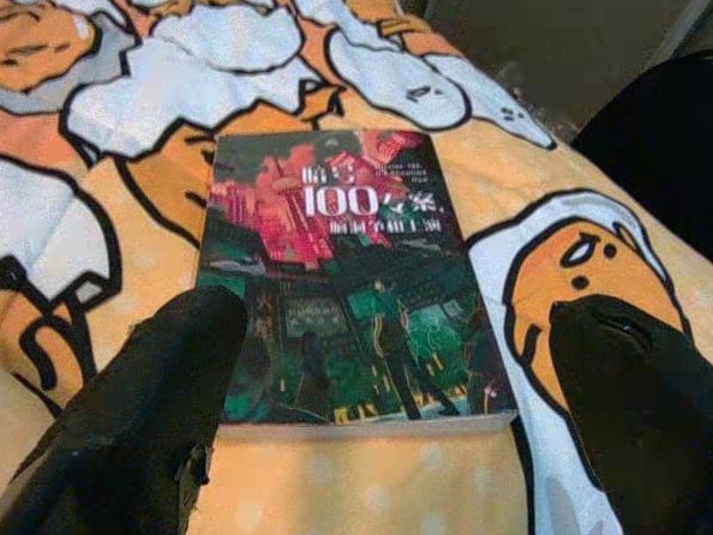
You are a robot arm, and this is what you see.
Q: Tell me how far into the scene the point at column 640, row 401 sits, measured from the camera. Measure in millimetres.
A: approximately 73 millimetres
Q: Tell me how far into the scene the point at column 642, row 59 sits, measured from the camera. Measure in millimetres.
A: approximately 913 millimetres
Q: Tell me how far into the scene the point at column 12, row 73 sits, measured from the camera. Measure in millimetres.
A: approximately 314 millimetres
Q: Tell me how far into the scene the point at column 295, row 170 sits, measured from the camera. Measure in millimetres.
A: approximately 295 millimetres
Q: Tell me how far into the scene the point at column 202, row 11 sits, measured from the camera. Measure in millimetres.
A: approximately 408 millimetres
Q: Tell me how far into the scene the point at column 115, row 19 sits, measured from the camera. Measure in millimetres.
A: approximately 382 millimetres
